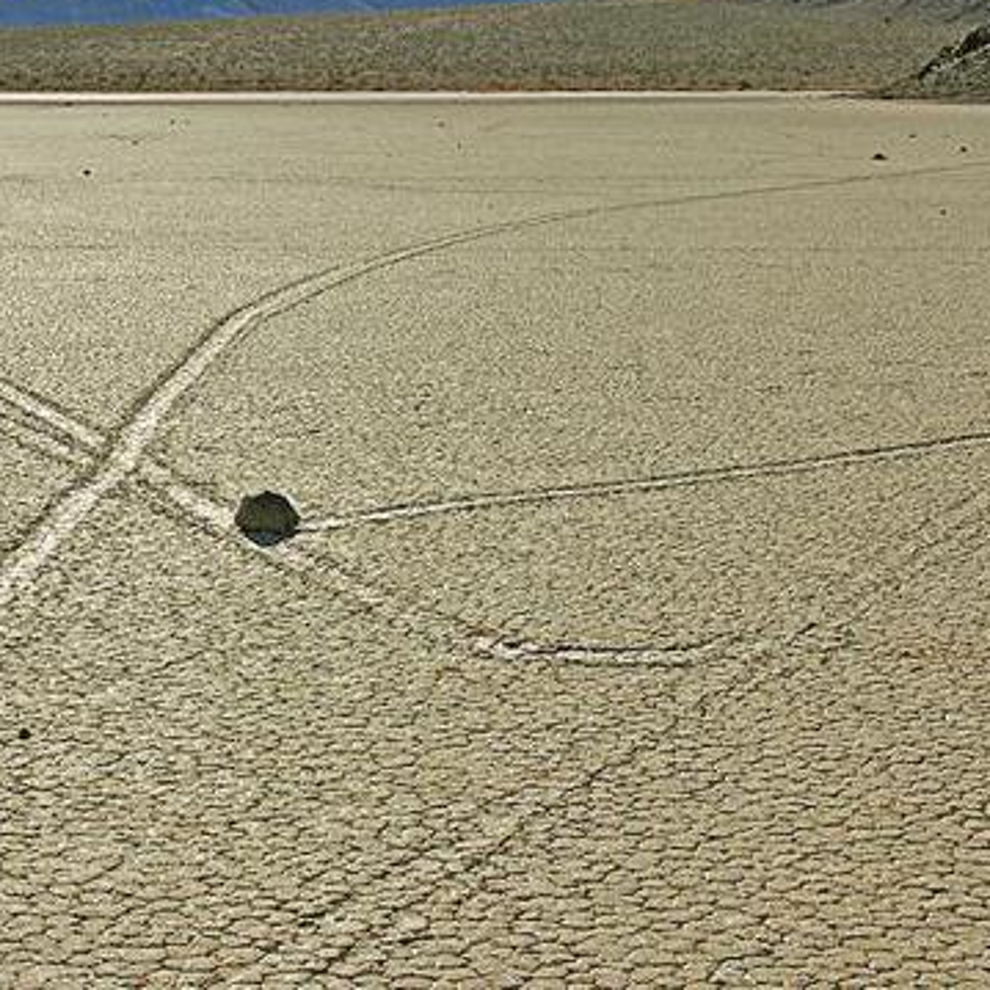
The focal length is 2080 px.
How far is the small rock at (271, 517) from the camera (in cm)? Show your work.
Edge pixels: (234, 518), (301, 518)
Real size ≈ 14.8 cm
Size in pixels = 301 - 234 = 67 px
Depth = focal length · real size / size in pixels = 2080 · 14.8 / 67 = 459.5 cm
